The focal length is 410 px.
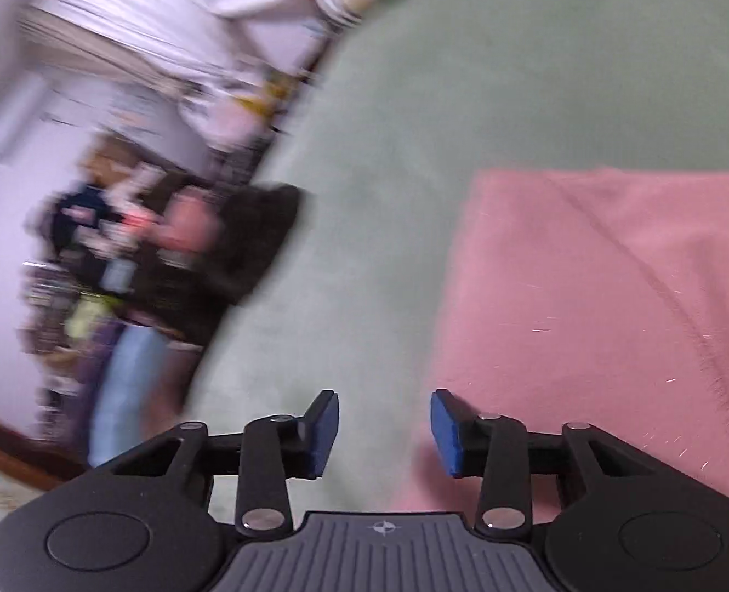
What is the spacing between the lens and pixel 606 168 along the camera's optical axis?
22.2cm

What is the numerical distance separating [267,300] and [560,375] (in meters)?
0.488

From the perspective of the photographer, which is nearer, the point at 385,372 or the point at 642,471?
the point at 642,471

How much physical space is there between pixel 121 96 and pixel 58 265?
126.5cm

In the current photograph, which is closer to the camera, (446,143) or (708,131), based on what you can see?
(708,131)

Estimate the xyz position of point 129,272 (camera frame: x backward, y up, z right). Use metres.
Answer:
(-2.329, 0.159, -1.529)

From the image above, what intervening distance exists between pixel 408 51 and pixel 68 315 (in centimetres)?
280.9

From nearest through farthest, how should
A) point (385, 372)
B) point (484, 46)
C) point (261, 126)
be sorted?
point (385, 372), point (484, 46), point (261, 126)

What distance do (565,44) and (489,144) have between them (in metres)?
0.136

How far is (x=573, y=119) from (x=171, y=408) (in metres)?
0.730

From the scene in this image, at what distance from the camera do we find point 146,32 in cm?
190.3

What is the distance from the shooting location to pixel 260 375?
0.512 metres

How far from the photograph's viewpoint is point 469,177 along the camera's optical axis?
13.24 inches

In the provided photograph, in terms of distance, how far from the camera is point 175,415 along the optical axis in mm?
659

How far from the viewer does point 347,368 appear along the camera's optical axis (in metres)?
0.366

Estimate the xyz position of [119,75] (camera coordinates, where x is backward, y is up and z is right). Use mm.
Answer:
(-2250, 1598, -1806)

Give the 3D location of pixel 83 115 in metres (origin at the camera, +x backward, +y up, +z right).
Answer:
(-2.484, 1.459, -2.304)

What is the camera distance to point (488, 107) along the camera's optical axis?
35.6 cm

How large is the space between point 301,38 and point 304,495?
7.434ft

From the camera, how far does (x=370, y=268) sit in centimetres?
40.2

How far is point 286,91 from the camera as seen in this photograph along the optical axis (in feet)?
4.616

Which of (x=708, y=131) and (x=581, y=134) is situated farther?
(x=581, y=134)

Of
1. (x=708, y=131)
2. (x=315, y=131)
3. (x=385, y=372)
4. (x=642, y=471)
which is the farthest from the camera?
(x=315, y=131)
